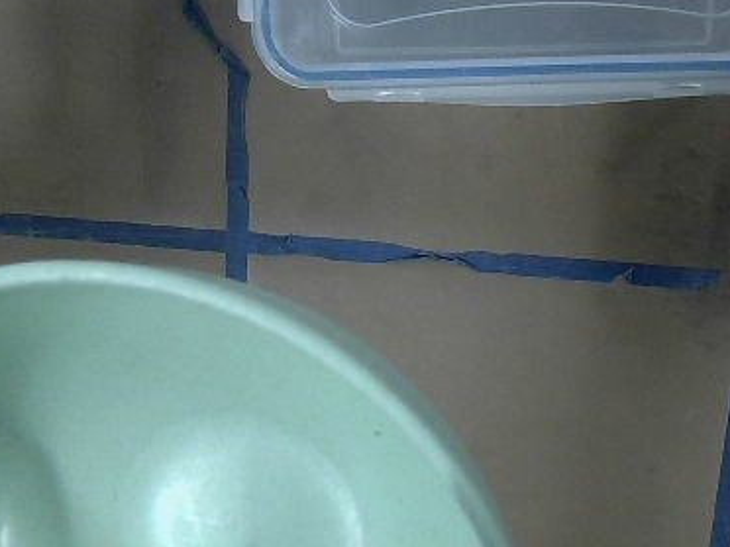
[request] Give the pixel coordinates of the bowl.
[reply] (x=118, y=526)
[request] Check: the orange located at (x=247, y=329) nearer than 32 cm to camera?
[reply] Not found
